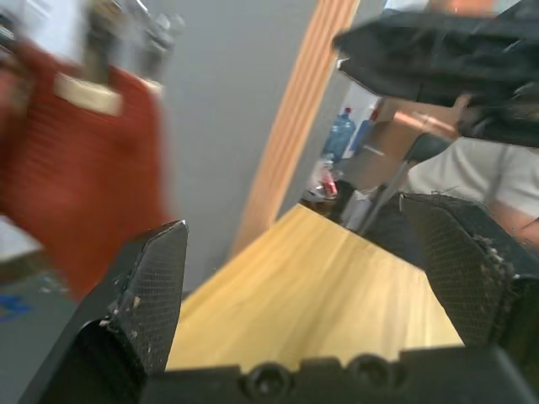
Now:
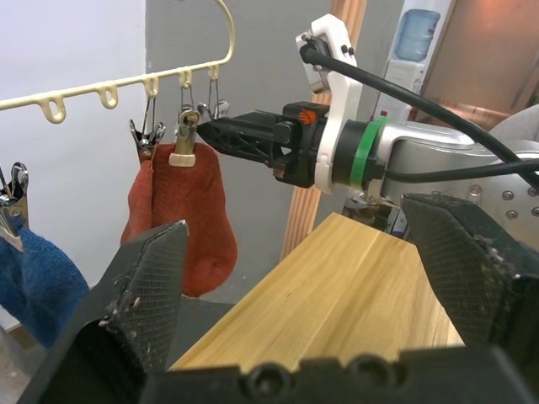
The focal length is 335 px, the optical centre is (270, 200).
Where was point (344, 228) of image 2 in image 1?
[309, 223]
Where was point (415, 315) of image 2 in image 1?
[389, 338]
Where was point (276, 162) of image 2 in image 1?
moved
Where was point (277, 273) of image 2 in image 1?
[227, 275]
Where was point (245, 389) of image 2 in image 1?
on the gripper
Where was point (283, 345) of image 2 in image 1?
hidden
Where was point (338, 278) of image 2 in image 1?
[302, 285]
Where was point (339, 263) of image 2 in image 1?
[304, 267]
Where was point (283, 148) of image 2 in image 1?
moved
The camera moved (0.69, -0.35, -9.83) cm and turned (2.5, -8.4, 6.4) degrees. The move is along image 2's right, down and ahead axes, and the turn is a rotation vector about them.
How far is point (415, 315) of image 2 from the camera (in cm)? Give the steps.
In image 1: (389, 338)
Lens distortion: small
With the camera's turn undone = (389, 338) rotated by (-2.5, 8.4, -6.4) degrees = (468, 348)
Shift in x = 468 - 415 = 53 px
Pixels from centre = 468 - 270 = 198 px
Depth = (focal length * move right - pixels from centre * move ahead) / shift = (335 * 0.69 - 198 * (-9.83)) / 53 = (231.15 - (-1946.34)) / 53 = 2177.49 / 53 = 41.1 cm
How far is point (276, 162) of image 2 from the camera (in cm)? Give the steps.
In image 1: it moved, so can't triangulate
Estimated depth ~ 22.7 cm
